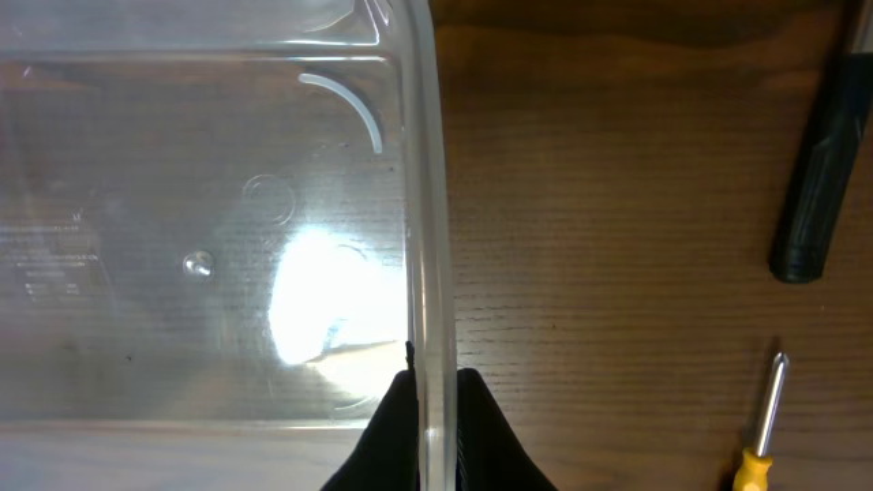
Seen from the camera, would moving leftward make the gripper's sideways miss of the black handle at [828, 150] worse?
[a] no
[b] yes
[b]
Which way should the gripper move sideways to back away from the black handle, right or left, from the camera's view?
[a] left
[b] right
[a]
